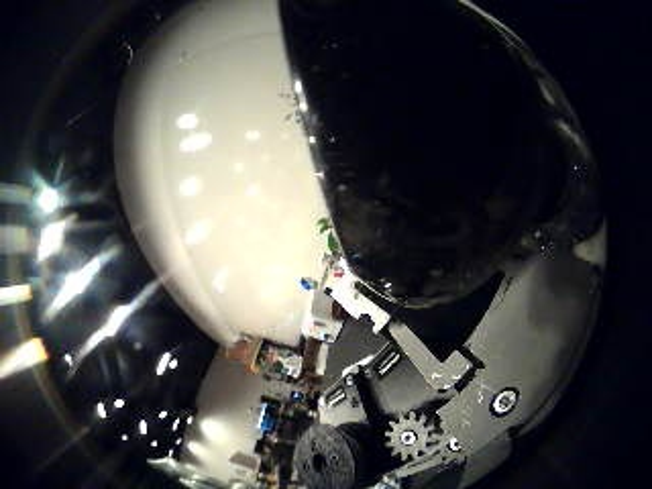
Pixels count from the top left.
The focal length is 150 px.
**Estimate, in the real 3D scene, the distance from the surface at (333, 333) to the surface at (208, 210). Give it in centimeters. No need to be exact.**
approximately 104 cm

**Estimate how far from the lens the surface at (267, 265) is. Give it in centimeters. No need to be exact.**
approximately 102 cm

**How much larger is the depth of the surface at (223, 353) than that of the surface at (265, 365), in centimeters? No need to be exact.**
approximately 269 cm

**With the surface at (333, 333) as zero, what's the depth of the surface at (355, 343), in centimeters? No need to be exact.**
approximately -23 cm

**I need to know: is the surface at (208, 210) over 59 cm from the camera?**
yes

